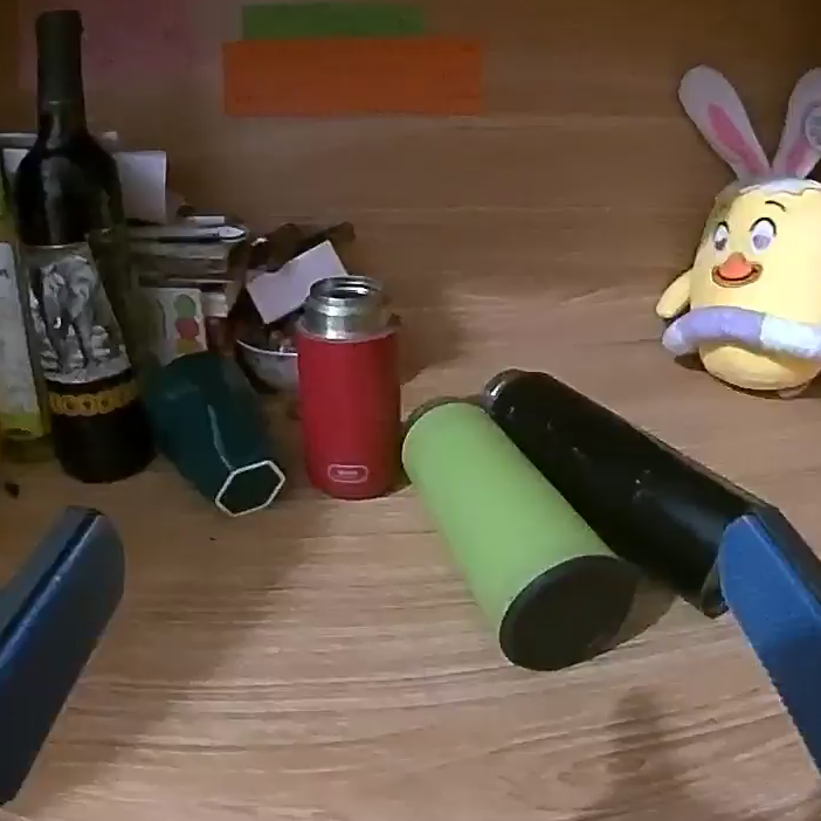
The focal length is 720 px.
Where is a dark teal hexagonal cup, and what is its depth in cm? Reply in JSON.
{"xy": [220, 437], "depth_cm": 39.9}
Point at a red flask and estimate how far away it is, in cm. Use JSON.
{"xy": [349, 385], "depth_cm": 40.2}
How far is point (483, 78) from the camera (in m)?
0.571
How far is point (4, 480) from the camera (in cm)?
42.2
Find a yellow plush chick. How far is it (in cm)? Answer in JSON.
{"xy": [770, 280], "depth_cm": 50.8}
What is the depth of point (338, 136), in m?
0.572
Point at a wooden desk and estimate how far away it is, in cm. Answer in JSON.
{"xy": [308, 747], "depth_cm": 25.4}
